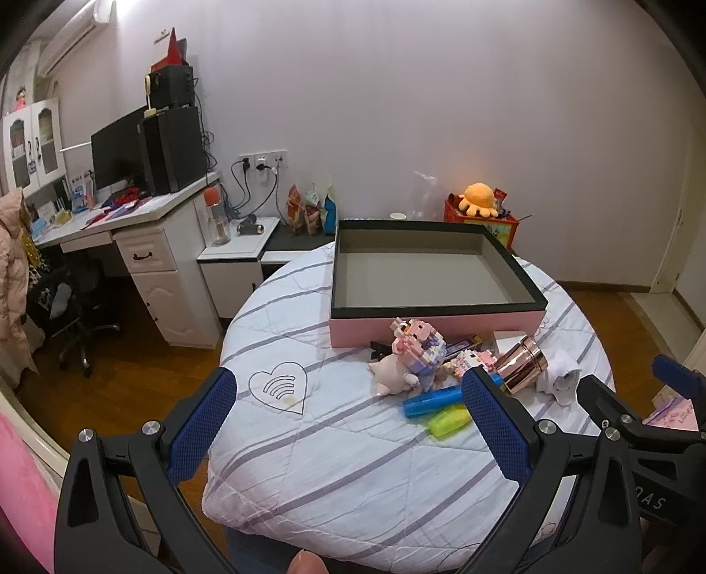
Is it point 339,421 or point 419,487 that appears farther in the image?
point 339,421

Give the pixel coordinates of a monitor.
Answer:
(119,158)

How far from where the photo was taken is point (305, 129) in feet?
3.56

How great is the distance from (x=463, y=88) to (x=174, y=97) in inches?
49.96

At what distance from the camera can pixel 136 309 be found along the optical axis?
4.767 feet

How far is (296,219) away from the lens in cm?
124.3

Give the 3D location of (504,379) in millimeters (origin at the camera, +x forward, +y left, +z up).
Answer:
(238, -164, -92)

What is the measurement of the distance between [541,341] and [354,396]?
0.890 feet

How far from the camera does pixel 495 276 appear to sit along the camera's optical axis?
421mm

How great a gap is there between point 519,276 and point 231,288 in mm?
1129

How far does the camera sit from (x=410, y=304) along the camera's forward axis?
0.37 m

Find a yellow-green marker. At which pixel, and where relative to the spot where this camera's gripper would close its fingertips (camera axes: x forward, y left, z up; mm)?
[450,421], offset (91, -98, -87)

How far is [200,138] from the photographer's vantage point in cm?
100.7

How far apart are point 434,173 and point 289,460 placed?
4.246ft

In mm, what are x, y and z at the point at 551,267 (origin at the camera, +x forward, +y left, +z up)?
(1444, -1380, 159)

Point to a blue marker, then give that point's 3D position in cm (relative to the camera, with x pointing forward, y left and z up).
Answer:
(433, 402), at (23.3, -8.2, -10.5)

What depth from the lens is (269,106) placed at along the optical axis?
1.01 m

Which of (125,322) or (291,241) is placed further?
(125,322)

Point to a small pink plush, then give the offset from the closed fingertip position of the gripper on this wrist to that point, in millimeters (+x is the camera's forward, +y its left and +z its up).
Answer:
(392, 376), offset (120, -45, -47)

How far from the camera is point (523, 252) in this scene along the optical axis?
4.573 ft

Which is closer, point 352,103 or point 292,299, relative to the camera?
point 292,299

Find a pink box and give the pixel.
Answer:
[441,325]
